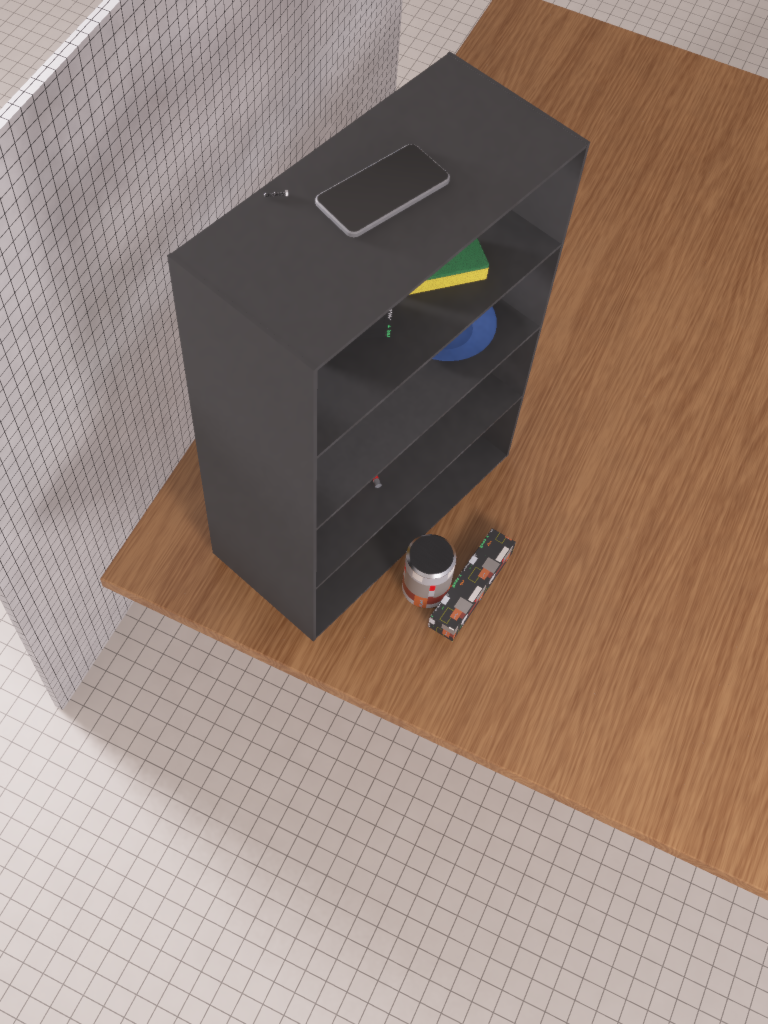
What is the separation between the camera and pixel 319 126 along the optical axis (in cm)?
260.1

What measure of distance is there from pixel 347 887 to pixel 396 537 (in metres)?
0.905

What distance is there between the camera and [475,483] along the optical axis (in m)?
1.965

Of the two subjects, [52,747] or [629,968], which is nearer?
[629,968]

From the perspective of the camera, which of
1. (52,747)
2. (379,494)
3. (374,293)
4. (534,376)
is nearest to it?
(374,293)

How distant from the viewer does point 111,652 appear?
105.17 inches

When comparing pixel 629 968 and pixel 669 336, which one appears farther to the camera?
pixel 629 968

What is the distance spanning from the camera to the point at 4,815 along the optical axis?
2.480m

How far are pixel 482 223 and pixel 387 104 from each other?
0.212m

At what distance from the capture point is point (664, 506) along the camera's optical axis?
1967 mm

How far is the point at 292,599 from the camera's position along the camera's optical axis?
5.756ft

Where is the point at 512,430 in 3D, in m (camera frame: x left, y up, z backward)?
(-0.206, 0.131, -1.933)

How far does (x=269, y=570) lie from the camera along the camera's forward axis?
1.742 meters

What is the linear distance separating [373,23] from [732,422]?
126.0 cm

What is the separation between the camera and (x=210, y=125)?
82.96 inches

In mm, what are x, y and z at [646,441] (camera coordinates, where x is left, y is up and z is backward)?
(-443, 119, -2030)

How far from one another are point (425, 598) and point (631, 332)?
26.50 inches
